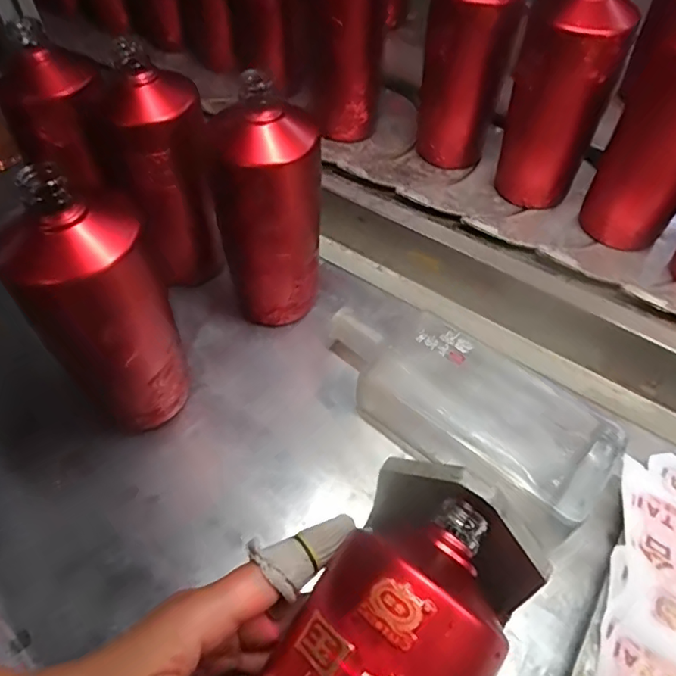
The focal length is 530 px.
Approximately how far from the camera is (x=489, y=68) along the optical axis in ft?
1.652

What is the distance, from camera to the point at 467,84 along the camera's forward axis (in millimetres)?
512

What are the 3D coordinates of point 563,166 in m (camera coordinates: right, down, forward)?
(0.221, -0.170, 0.516)

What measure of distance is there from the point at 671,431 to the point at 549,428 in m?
0.161

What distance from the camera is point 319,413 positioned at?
43.2 cm

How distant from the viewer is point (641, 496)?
1.219ft

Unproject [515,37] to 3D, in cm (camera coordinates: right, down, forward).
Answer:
(17.0, -28.7, 49.1)

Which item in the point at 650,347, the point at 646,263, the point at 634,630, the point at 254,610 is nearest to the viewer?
the point at 254,610

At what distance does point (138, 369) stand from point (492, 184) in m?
0.421

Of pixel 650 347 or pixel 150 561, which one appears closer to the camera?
pixel 150 561

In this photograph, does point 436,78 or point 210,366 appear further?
point 436,78

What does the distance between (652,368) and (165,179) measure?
43.3cm

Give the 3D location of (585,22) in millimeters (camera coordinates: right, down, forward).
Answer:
(200, -255, 416)

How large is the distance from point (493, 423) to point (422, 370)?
0.203ft

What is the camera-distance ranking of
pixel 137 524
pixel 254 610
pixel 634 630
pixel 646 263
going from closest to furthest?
1. pixel 254 610
2. pixel 634 630
3. pixel 137 524
4. pixel 646 263

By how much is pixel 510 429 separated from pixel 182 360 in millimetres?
243

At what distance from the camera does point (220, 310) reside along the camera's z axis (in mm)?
498

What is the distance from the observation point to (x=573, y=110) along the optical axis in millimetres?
475

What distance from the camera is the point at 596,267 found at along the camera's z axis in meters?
0.491

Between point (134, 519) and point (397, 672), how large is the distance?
0.231m

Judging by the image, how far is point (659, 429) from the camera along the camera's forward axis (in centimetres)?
46.5

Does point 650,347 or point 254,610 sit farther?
point 650,347

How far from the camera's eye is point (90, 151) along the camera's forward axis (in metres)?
0.390
